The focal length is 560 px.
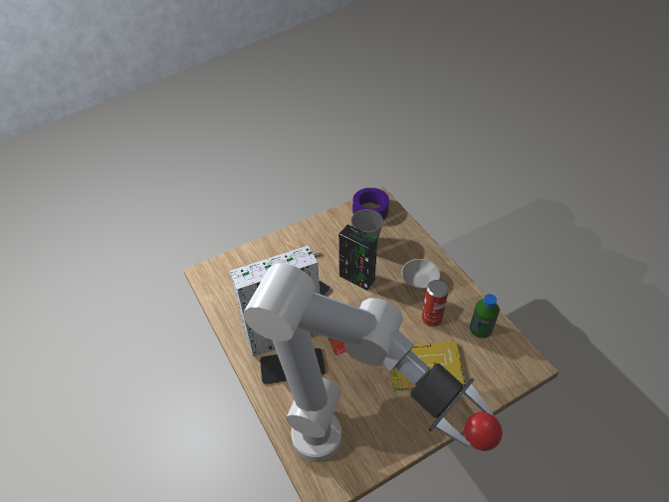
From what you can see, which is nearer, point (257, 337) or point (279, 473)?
point (257, 337)

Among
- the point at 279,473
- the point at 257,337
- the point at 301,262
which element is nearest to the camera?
the point at 301,262

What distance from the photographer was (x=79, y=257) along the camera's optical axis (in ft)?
7.970

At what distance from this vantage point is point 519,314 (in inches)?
86.38

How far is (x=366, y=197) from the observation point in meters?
1.728

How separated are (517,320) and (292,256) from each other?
1.261m

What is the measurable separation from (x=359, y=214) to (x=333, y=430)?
62.2 cm

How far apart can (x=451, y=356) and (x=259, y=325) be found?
0.653 meters

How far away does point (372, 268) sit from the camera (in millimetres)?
1479

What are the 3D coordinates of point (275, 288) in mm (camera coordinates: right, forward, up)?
(-90, 857, -57)

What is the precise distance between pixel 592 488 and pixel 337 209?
118.8cm

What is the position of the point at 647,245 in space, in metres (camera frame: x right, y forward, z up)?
(1.365, 2.421, 0.024)

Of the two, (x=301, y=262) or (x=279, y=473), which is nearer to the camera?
(x=301, y=262)

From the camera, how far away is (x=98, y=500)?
5.767ft

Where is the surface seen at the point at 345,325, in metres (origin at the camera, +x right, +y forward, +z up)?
(0.019, 0.941, -0.125)

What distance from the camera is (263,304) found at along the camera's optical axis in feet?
2.748

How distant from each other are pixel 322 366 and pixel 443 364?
0.295 m

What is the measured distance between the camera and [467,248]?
2.427m

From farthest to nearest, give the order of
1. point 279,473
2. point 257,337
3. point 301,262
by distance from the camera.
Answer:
point 279,473
point 257,337
point 301,262

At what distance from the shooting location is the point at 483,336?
1.405 meters

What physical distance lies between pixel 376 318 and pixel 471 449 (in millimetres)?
1067

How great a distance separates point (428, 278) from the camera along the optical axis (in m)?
1.539
